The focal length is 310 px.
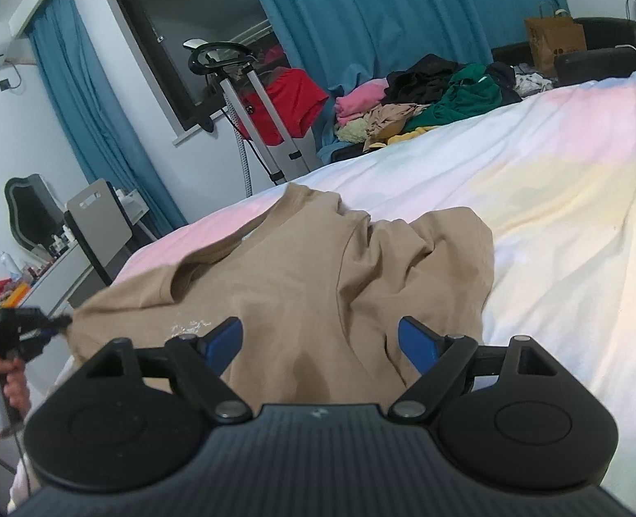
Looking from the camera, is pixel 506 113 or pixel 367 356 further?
pixel 506 113

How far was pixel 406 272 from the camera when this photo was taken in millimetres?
213

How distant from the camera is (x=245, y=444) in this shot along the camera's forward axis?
0.05 meters

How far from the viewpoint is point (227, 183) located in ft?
5.30

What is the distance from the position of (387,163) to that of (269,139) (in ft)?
2.86

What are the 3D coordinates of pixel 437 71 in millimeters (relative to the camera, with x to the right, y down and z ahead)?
(453, -711, 939)

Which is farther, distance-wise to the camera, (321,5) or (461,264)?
(321,5)

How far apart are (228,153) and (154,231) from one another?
66.5 centimetres

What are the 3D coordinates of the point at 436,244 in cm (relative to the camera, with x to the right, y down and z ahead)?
(9.3, -1.1, 22.7)

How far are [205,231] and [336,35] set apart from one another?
1.12 meters

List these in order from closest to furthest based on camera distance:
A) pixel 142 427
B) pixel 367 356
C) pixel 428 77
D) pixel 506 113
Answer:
pixel 142 427 < pixel 367 356 < pixel 506 113 < pixel 428 77

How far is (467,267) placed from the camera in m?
0.20

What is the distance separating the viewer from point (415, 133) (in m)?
0.89

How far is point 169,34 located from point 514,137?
1837 mm

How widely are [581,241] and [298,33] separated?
1.36 metres

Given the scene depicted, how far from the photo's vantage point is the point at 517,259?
19.3 centimetres

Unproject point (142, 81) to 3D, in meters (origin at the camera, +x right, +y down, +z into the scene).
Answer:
(-0.997, -0.991, 1.300)

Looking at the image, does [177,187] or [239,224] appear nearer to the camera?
[239,224]

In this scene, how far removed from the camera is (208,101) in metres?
1.43

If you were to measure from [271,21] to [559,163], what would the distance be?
130.8 centimetres

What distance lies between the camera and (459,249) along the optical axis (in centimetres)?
20.6

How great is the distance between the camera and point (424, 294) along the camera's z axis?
0.623 feet

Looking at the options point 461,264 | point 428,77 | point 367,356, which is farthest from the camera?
point 428,77
